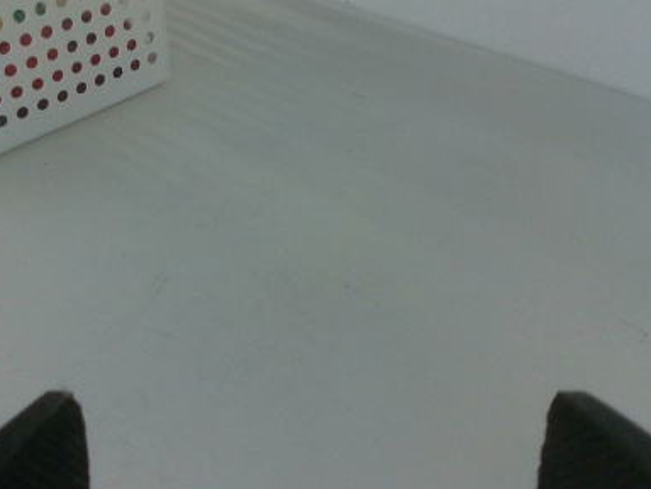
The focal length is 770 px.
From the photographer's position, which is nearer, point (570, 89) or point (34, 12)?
point (34, 12)

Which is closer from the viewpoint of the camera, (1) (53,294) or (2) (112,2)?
(1) (53,294)

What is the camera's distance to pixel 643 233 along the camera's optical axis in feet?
1.50

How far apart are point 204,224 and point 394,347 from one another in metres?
0.15

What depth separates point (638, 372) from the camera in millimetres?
378

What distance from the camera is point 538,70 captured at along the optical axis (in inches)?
24.02

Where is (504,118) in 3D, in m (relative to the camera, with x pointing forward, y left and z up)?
(0.559, -0.127, 0.090)

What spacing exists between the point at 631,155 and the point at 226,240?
0.894ft

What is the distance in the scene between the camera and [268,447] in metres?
0.35

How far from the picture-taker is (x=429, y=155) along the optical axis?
525 millimetres

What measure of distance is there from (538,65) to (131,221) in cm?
34.3

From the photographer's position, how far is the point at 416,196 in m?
0.49

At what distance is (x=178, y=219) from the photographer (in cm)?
47.7

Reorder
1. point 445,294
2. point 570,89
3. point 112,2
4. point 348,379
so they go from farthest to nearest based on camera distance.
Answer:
point 570,89 > point 112,2 > point 445,294 > point 348,379

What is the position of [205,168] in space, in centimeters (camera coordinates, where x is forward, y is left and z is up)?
(51.9, 8.2, 5.2)

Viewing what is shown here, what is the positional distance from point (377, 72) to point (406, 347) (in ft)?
0.97

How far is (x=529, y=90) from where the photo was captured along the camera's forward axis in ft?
1.93

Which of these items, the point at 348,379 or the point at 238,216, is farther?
the point at 238,216

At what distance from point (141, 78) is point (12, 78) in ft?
0.36

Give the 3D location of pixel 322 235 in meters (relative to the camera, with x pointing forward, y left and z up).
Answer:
(0.463, 0.002, 0.006)

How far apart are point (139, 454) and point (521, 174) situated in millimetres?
300

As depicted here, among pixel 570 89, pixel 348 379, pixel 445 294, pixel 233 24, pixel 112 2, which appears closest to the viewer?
pixel 348 379

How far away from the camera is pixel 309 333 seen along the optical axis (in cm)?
40.1
